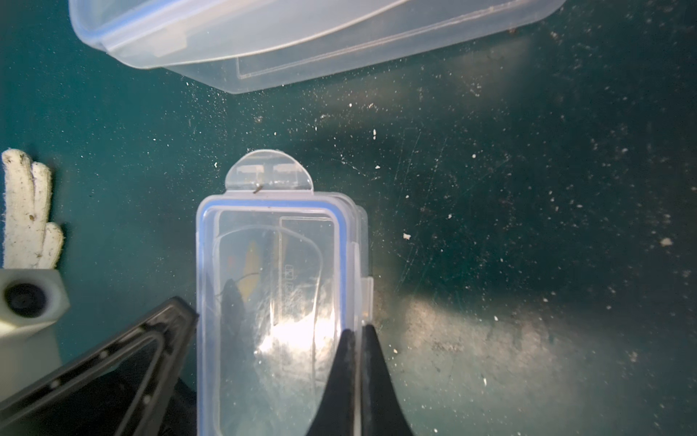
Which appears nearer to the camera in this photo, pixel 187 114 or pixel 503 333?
pixel 503 333

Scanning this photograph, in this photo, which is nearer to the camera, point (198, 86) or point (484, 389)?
point (484, 389)

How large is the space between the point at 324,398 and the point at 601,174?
0.482 ft

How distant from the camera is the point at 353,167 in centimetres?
15.9

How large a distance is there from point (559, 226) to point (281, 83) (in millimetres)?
187

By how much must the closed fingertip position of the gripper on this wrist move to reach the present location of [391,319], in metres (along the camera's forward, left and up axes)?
(0.056, -0.025, -0.014)

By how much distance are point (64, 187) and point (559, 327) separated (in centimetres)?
49.0

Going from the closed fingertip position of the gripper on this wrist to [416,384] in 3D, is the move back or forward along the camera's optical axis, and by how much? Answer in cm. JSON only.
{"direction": "forward", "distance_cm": 5.1}

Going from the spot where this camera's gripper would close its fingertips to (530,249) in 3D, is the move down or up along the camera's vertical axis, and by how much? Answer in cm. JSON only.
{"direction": "up", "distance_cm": 3.0}

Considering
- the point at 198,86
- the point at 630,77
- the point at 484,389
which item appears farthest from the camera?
the point at 198,86

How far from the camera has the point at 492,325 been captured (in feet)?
0.430

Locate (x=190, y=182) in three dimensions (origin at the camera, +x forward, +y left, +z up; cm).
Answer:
(21.5, 14.1, 2.0)

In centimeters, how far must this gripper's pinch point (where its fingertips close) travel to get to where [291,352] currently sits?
4.3

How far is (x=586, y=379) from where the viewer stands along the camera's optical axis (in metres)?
0.117

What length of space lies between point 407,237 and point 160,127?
0.243 metres

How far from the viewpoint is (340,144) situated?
0.532 feet

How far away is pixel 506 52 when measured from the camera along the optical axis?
0.417ft

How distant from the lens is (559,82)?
119 millimetres

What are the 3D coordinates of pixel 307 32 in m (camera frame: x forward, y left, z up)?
(0.098, 0.017, 0.065)

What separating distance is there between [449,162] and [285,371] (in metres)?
0.134

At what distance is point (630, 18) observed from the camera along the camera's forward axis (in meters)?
0.109

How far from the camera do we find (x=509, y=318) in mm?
128

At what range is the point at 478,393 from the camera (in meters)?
0.134

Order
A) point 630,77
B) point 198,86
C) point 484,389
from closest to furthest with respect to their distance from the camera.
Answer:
point 630,77 < point 484,389 < point 198,86

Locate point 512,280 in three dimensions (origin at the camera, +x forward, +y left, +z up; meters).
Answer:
(0.127, -0.085, -0.036)

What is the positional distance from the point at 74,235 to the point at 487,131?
43.4 cm

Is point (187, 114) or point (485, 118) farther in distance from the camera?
point (187, 114)
